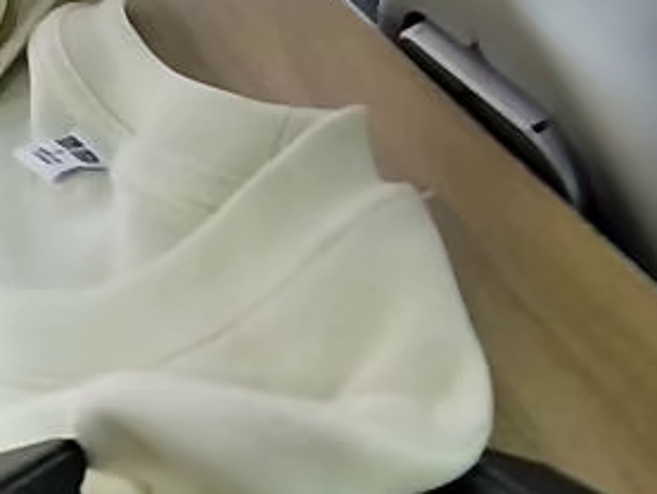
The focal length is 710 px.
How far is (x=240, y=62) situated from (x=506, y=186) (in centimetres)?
8.1

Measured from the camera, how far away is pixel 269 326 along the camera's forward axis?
0.345 ft

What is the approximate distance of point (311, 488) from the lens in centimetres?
8.0

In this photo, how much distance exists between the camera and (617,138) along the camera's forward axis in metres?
0.115

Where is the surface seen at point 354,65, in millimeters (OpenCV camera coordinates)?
(5, -38, 166)

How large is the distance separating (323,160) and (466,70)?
0.126ft

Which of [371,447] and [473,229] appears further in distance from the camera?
[473,229]

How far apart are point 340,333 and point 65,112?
0.103 metres

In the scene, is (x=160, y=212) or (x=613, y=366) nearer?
(x=613, y=366)

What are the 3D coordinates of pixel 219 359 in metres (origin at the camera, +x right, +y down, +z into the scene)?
(-0.016, 0.017, 0.105)

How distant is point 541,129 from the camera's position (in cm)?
12.8

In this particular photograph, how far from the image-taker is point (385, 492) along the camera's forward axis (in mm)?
79

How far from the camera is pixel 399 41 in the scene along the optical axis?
0.165 meters

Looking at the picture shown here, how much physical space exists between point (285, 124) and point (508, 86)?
0.039 metres

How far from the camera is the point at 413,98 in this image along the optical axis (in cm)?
15.2

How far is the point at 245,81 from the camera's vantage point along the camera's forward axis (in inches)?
6.91

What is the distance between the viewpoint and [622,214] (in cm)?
12.0

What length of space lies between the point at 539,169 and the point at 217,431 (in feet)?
0.241

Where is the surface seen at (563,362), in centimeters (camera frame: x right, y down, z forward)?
(3.2, 1.6, 10.0)

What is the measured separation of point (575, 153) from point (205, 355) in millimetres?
68
